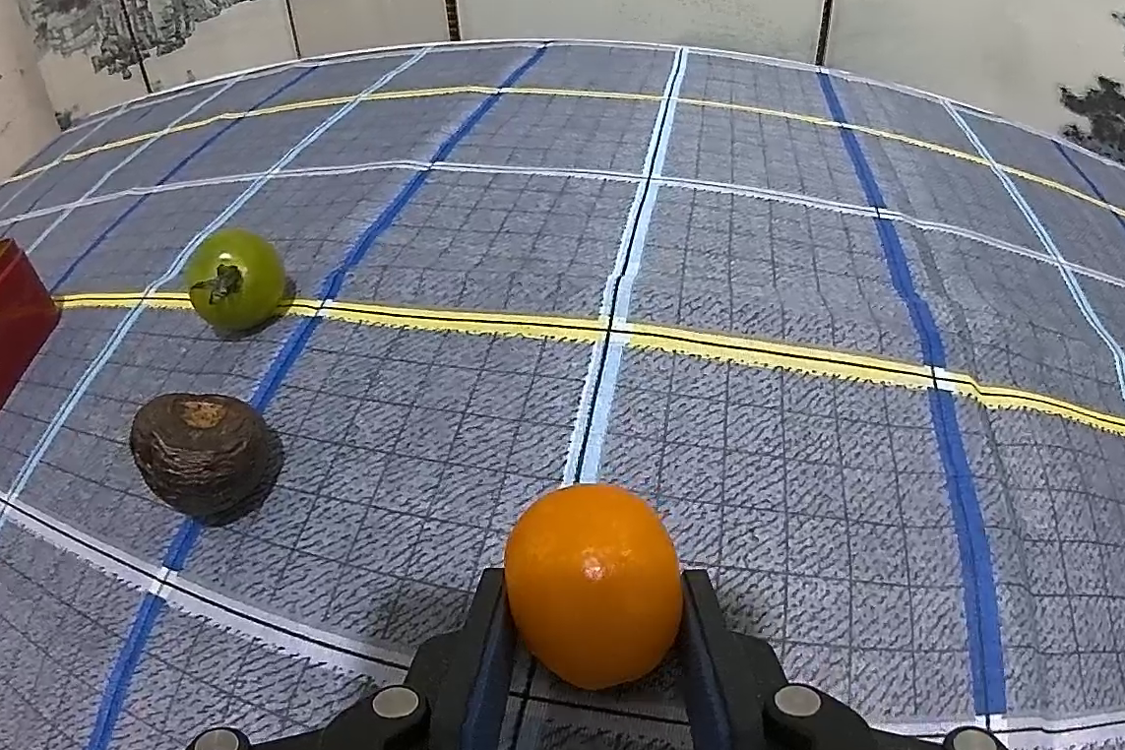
Input: Would the orange fruit at (x=593, y=582) go between two walls 6.7 cm apart?
(A) Yes
(B) No
Output: (A) Yes
Input: How much is the distance from the green tomato at (x=232, y=276) to the orange fruit at (x=593, y=582)?
(A) 11 cm
(B) 34 cm
(C) 16 cm
(D) 23 cm
Output: (C) 16 cm
Input: Quick one: depth of the green tomato at (x=232, y=276)?
(A) 12 cm
(B) 17 cm
Output: (B) 17 cm
